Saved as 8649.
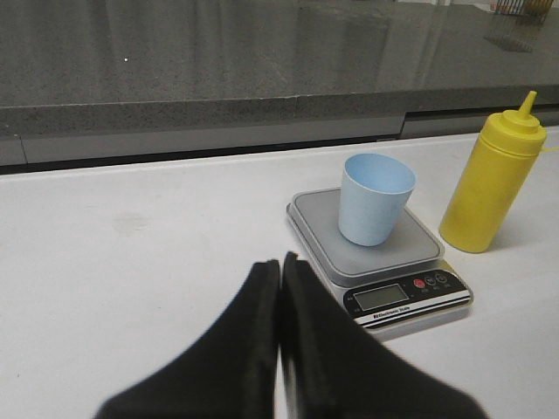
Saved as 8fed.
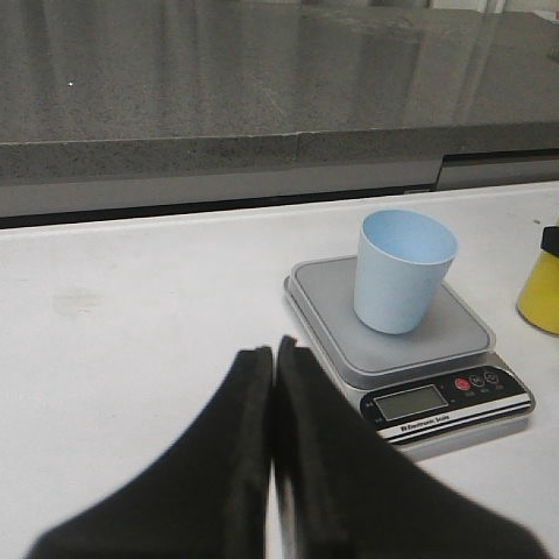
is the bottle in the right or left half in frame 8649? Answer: right
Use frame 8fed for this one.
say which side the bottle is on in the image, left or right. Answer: right
